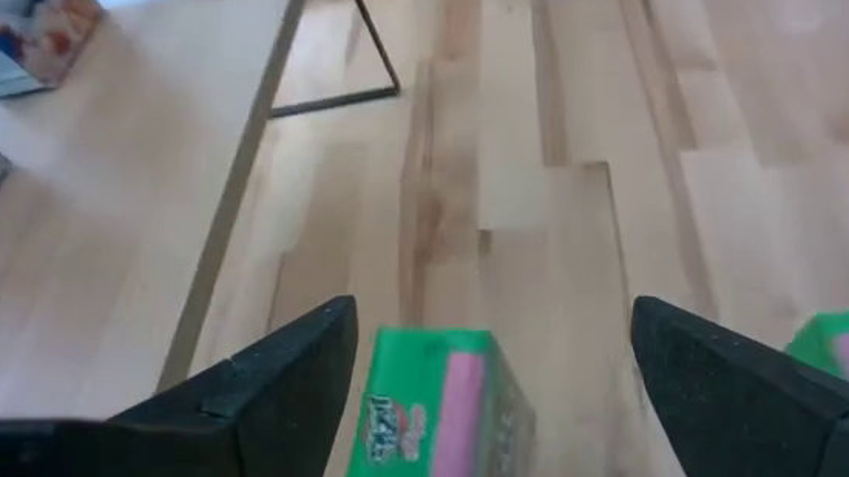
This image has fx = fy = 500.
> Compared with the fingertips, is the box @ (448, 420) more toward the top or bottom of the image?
Bottom
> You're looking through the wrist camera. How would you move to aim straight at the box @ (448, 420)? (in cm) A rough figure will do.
Left by 1cm, down by 5cm
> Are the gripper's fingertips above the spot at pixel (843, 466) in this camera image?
Yes
